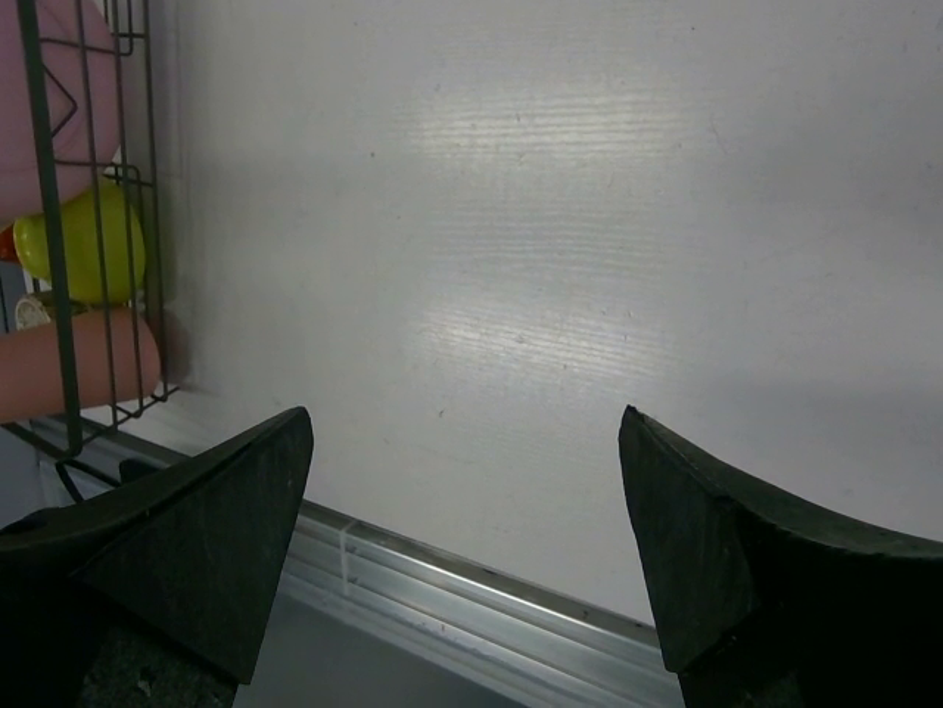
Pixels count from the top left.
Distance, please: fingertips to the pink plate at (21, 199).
about 43.0 cm
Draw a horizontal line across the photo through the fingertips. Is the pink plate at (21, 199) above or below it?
above
